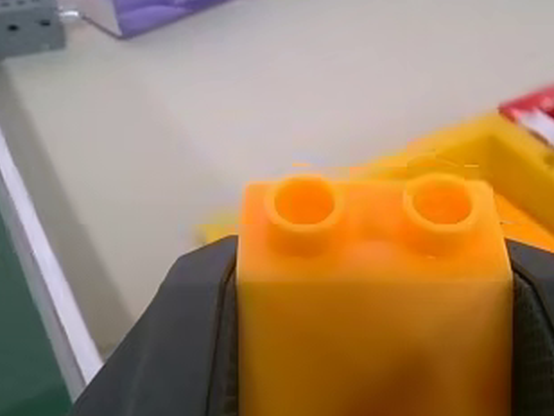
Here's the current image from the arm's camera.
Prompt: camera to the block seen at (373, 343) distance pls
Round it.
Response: 8 centimeters

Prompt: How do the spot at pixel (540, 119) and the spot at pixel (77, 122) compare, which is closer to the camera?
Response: The spot at pixel (540, 119)

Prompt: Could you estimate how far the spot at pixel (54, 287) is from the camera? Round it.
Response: 21 centimeters

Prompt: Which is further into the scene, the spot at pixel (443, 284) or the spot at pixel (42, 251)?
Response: The spot at pixel (42, 251)

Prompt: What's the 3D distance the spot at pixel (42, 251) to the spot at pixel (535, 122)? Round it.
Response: 17 centimeters

